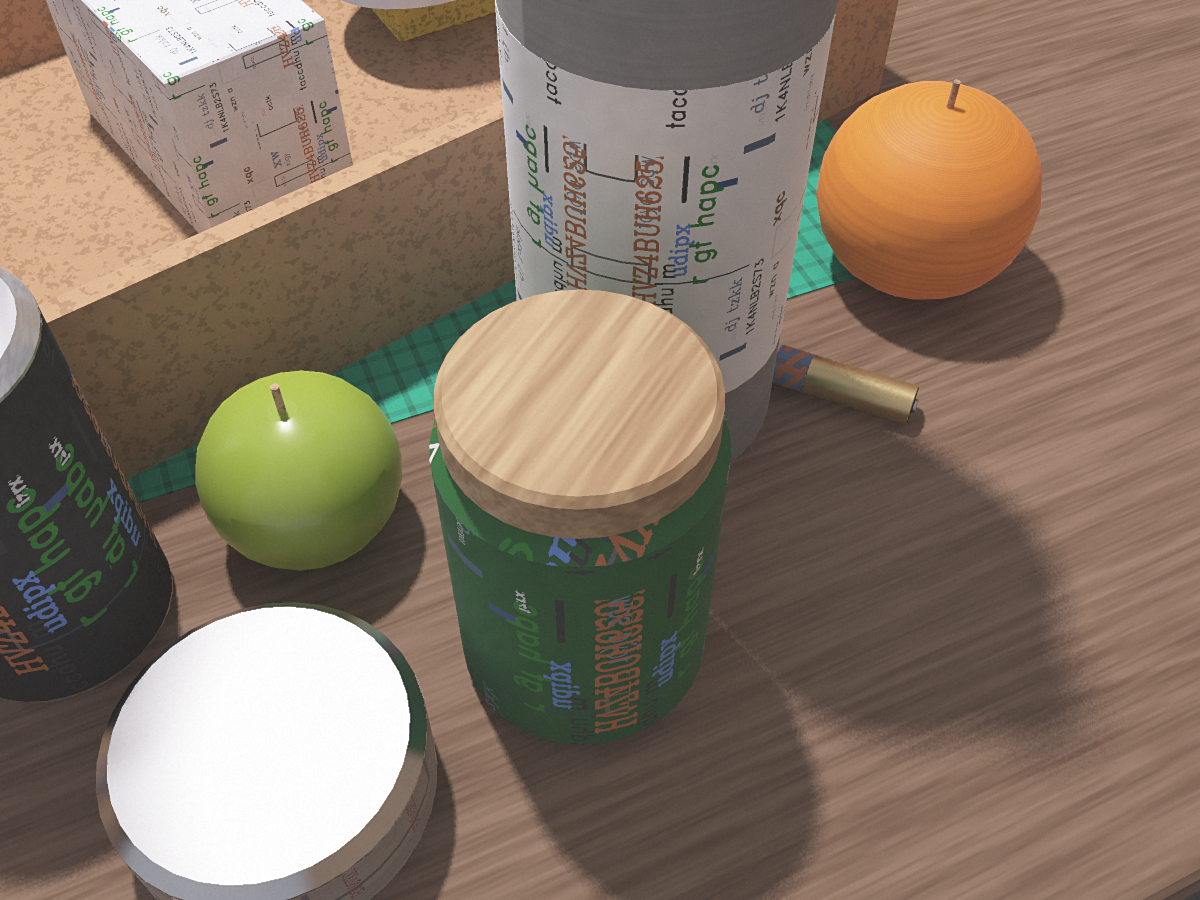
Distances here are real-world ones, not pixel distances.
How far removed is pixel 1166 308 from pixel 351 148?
1.103ft

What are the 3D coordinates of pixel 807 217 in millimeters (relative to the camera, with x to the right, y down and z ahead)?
(85, -95, 489)

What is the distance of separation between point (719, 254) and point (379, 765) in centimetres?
16.2

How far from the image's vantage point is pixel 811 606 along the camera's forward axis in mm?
374

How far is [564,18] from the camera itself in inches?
10.86

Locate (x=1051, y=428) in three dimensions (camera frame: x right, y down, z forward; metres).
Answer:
(0.159, -0.008, 0.420)

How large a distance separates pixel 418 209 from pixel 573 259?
0.324 feet

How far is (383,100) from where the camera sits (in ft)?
1.749

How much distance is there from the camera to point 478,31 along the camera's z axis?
567mm

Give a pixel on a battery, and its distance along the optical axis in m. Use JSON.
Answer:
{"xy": [845, 384], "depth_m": 0.416}

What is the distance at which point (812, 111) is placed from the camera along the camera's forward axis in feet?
1.031

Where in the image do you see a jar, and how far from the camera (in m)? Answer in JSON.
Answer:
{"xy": [581, 508], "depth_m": 0.255}

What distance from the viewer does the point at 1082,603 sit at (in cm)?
37.5

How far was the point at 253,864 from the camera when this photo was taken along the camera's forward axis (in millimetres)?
288

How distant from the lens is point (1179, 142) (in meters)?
0.521

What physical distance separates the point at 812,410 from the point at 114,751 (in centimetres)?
25.0

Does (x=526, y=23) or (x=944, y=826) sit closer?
(x=526, y=23)

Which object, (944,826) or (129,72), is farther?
(129,72)
